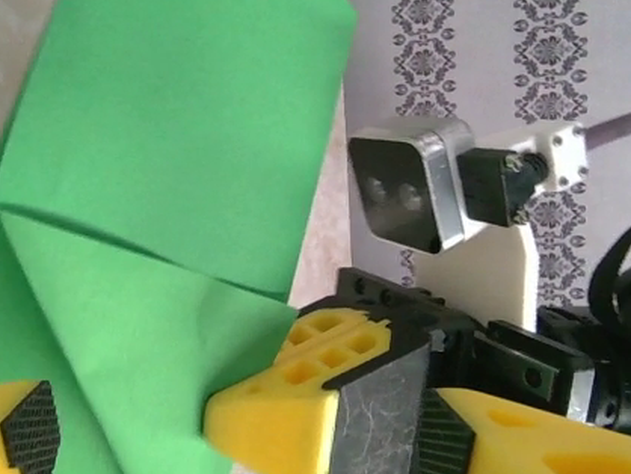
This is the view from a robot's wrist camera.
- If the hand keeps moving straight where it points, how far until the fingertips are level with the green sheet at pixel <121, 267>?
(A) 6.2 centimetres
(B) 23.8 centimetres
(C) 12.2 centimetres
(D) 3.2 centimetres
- A
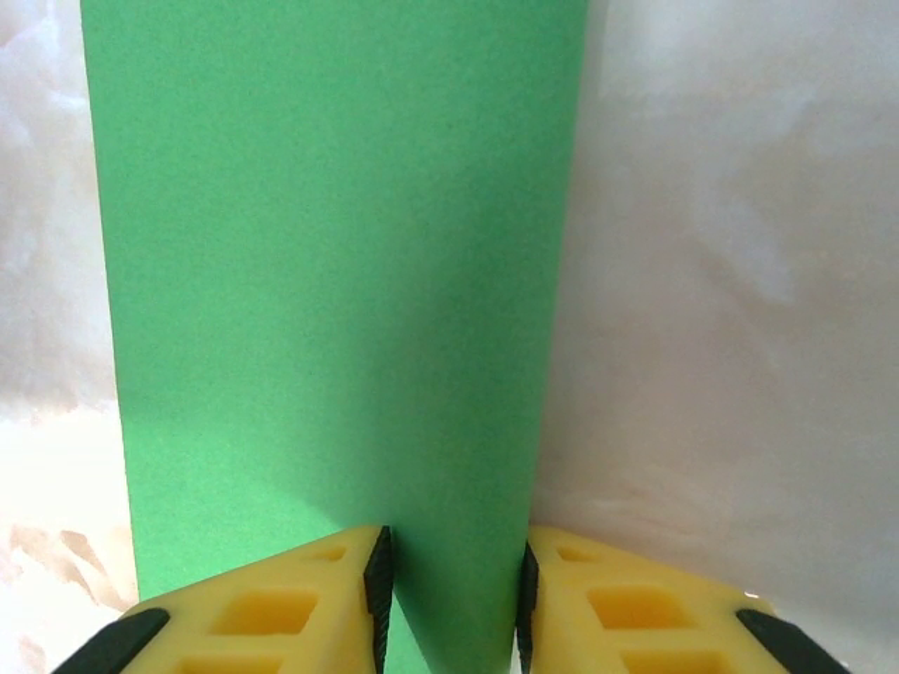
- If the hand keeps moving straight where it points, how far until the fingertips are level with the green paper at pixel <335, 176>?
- 1.9 centimetres.
